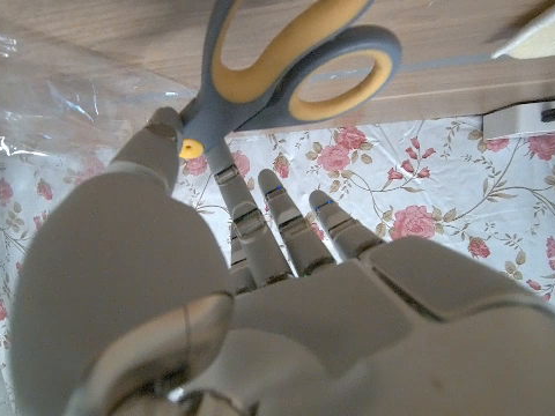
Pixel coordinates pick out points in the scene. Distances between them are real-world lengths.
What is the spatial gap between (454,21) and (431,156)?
1.270 ft

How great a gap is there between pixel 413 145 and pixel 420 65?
0.300 m

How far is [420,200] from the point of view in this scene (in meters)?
0.563

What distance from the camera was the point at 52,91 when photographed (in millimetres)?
215

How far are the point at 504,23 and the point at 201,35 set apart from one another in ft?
0.746

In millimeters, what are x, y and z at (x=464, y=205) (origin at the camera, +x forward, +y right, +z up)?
(562, 357, 4)

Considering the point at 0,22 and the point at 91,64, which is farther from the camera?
the point at 91,64

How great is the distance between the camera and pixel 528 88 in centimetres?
41.4

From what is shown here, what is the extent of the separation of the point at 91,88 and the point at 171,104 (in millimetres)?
89

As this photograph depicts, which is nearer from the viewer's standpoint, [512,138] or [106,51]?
[106,51]

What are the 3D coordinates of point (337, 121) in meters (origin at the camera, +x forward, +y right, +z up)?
(0.501, 0.106, 0.146)

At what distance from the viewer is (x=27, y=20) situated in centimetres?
13.7

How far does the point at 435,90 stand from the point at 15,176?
0.871 meters

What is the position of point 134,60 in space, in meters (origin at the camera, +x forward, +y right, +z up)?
(0.198, -0.117, 0.111)

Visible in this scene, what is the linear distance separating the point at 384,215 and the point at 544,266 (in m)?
0.296

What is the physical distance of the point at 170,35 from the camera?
0.572 ft

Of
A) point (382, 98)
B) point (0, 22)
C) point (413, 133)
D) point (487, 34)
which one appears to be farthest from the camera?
point (413, 133)

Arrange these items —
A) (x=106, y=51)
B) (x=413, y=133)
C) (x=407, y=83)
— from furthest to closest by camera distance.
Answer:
(x=413, y=133)
(x=407, y=83)
(x=106, y=51)

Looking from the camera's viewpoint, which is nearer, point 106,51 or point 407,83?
point 106,51

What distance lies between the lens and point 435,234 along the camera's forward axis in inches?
22.25

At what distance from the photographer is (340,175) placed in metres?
0.562

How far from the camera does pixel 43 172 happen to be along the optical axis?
1.845 feet

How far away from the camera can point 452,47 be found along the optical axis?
0.253 metres
